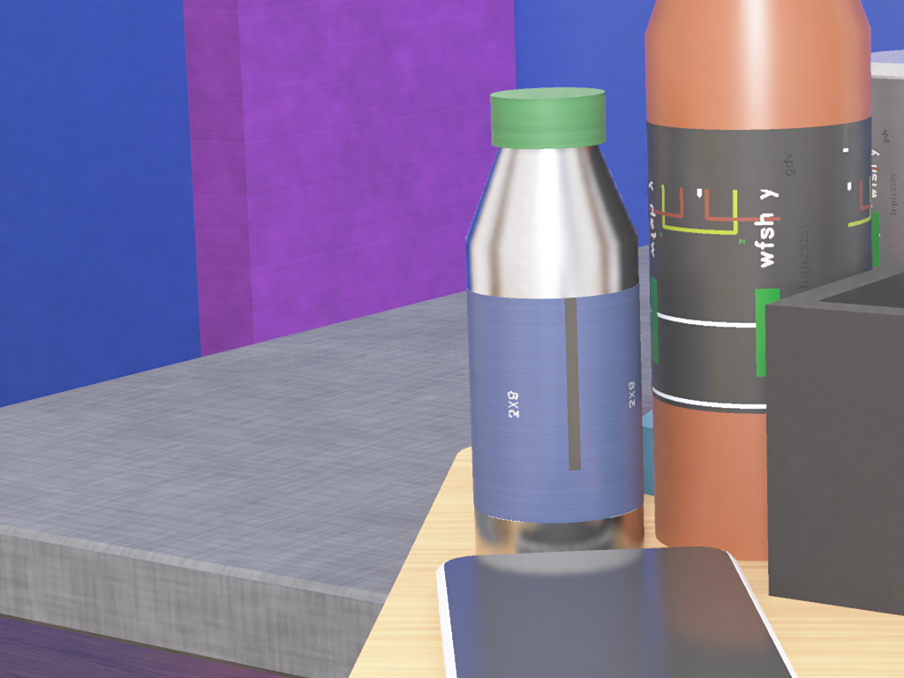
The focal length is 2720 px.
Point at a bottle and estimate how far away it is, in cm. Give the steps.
Position in the image: (553, 335)
Edges: (546, 87), (561, 551)
Size in pixels = √((561 - 546)² + (551 - 87)²) = 464 px
Physical size ≈ 12.1 cm
Distance from the camera = focal length × physical size / size in pixels = 2720 × 12.1 / 464 = 70.9 cm
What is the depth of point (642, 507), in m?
0.726
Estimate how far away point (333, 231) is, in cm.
312.2
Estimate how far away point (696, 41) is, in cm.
70.3
